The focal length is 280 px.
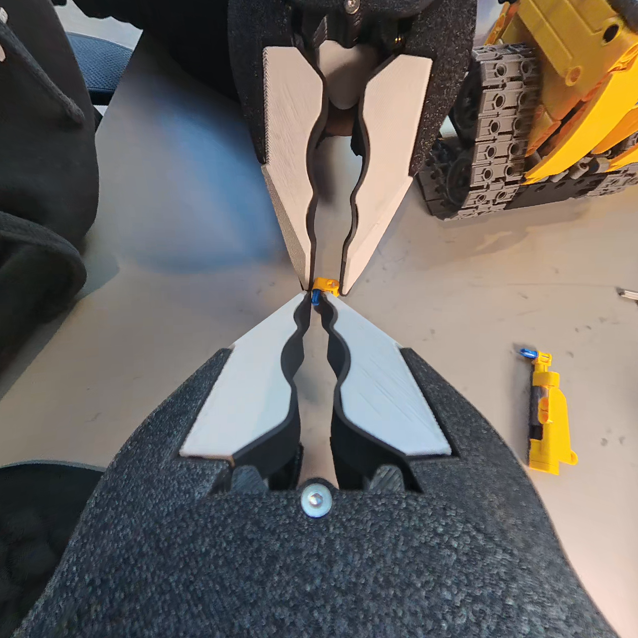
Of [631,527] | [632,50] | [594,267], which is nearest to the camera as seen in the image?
[632,50]

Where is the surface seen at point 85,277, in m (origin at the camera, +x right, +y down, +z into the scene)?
(-0.135, -0.024, 0.160)

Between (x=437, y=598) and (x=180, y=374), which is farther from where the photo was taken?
(x=180, y=374)

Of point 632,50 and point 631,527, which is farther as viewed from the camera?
point 631,527

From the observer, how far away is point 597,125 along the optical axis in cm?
13.8

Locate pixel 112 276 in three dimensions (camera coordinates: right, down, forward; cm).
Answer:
(-12.8, -2.7, 17.2)

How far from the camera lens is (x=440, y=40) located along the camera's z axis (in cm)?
10.5

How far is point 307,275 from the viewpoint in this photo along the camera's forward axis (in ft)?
0.480

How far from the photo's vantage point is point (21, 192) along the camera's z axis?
0.451 feet

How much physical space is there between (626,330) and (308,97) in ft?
0.840

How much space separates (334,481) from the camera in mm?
148

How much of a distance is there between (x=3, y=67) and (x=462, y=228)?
0.901 feet

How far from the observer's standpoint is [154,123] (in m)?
0.212

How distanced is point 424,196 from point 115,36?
0.410 metres

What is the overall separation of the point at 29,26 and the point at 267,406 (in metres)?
0.233

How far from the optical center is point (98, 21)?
31.7 cm

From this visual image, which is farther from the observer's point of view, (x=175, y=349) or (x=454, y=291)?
(x=454, y=291)

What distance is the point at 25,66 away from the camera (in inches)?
5.46

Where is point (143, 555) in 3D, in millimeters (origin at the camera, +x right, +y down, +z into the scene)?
(-28, 38, 44)

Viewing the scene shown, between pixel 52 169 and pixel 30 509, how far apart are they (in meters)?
0.166

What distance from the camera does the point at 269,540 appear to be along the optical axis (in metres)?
0.046

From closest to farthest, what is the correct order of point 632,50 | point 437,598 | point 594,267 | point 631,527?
point 437,598
point 632,50
point 631,527
point 594,267

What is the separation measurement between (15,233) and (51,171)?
48 mm
